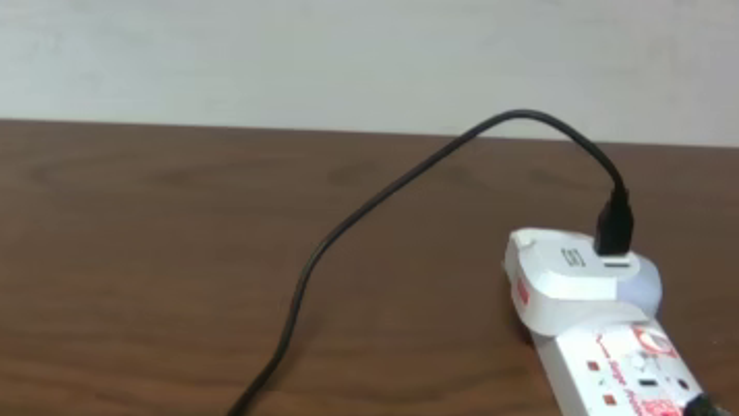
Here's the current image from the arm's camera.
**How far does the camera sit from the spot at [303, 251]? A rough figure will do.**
About 44 centimetres

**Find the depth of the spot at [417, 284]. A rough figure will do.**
About 42 centimetres

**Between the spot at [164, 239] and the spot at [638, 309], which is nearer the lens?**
The spot at [638, 309]

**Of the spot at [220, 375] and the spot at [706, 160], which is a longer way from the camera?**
The spot at [706, 160]

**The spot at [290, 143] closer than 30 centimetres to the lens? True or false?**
False

